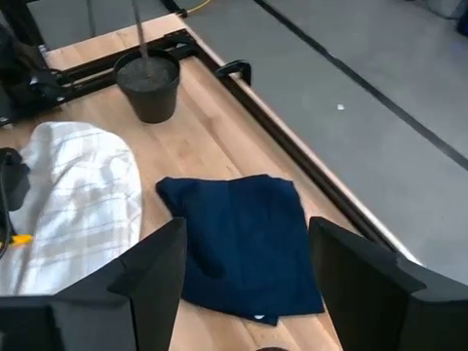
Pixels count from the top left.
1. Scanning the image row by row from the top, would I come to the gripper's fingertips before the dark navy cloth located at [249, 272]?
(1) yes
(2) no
(1) yes
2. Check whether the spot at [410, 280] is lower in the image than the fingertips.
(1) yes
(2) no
(1) yes
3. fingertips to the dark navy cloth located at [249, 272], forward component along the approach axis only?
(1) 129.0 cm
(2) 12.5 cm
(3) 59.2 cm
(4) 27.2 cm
(4) 27.2 cm
